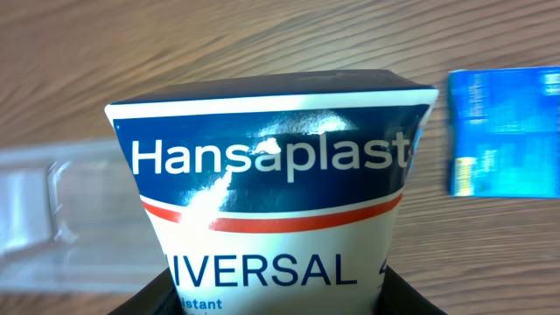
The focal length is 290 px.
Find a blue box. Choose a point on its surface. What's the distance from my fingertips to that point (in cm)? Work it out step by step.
Where the fingertips would meet: pixel (276, 260), depth ≈ 9.5 cm
Blue box: pixel (504, 100), depth ≈ 24.1 cm
Ahead = object depth - fingertip depth = 24.1 - 9.5 = 14.6 cm
Right of the fingertips ≈ 19.5 cm
Down from the fingertips ≈ -8.3 cm
Total distance = sqrt(ahead^2 + right^2 + down^2) = sqrt(14.6^2 + 19.5^2 + (-8.3)^2) = 25.7 cm
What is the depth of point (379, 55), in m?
0.29
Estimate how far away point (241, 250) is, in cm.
6.2
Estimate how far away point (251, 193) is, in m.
0.06
